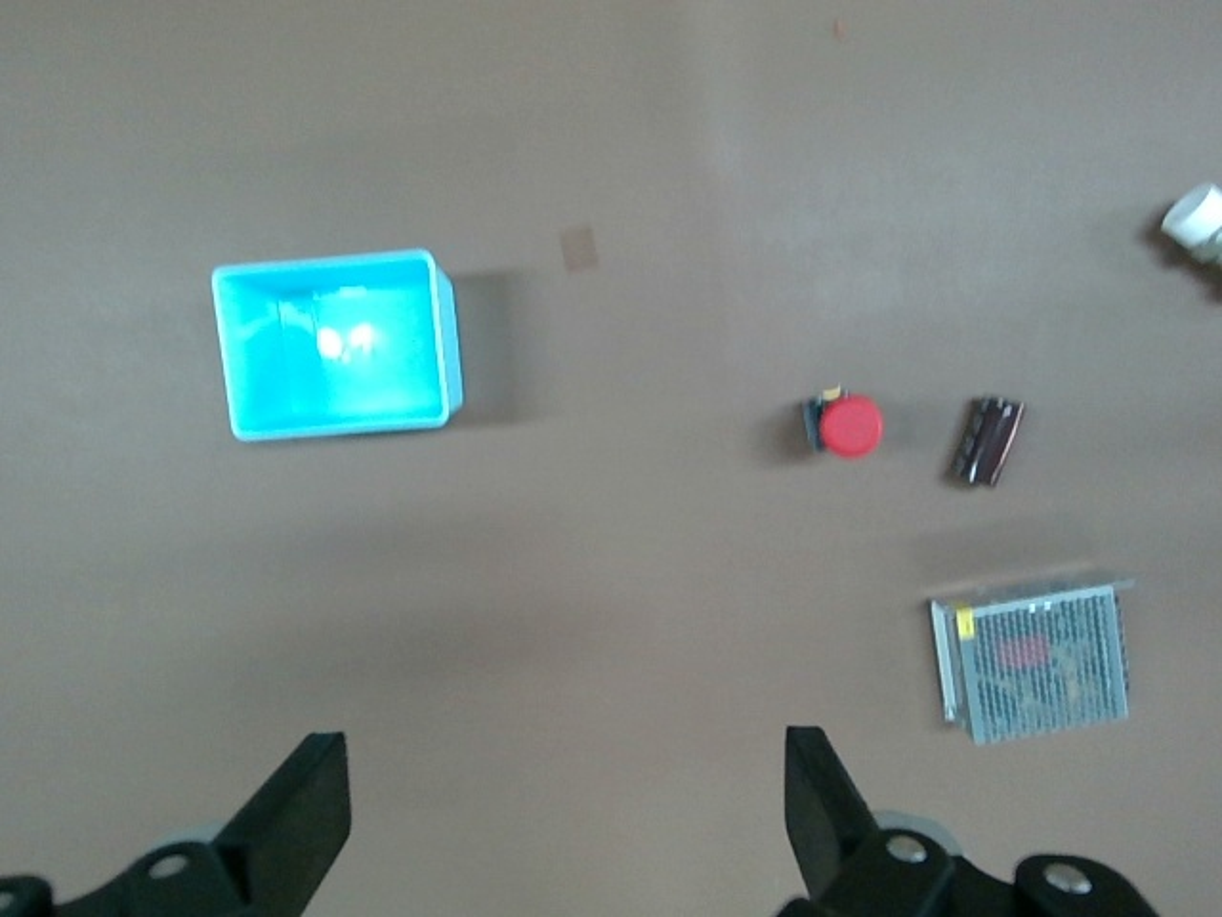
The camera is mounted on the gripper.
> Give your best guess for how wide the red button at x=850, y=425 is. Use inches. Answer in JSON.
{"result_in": 1.5}
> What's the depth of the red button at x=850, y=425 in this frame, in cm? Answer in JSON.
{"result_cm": 45.7}
